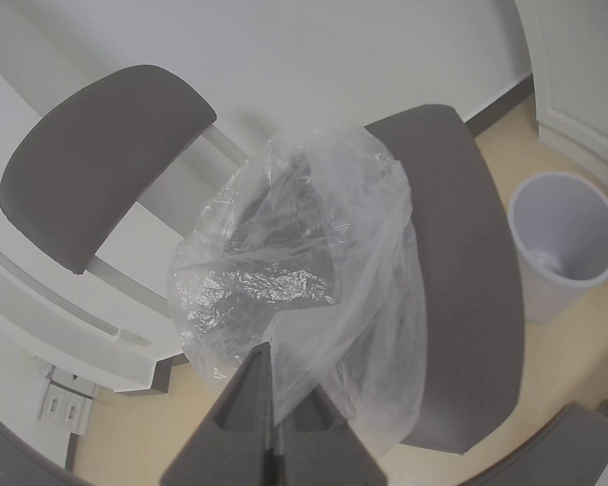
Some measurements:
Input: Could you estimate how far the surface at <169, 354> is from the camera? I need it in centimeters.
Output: The camera is 80.6 centimeters from the surface at <169, 354>.
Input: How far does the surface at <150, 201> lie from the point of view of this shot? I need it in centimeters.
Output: Maybe 37.6 centimeters.
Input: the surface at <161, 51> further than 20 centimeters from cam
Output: Yep.
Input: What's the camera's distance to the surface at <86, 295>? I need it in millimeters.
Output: Estimated at 480 millimeters.
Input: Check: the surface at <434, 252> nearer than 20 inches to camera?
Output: Yep.
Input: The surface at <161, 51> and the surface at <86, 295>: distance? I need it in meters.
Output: roughly 0.768 meters
